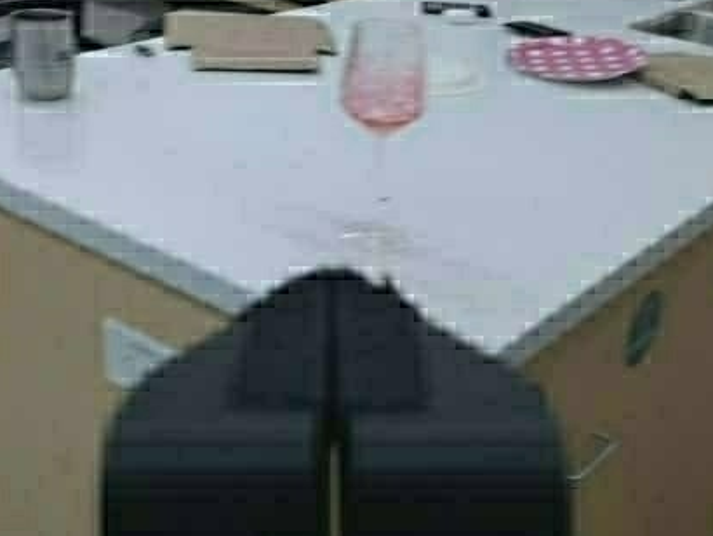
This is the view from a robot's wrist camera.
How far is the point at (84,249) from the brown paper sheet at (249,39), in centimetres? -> ~67.3 centimetres
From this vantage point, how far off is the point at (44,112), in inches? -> 54.8 inches.
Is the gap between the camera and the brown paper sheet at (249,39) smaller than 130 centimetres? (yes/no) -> no
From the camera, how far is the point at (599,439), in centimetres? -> Roughly 126.1 centimetres from the viewpoint.
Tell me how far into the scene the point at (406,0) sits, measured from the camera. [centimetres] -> Maybe 212.0 centimetres.
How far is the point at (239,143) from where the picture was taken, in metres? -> Maybe 1.336 metres.
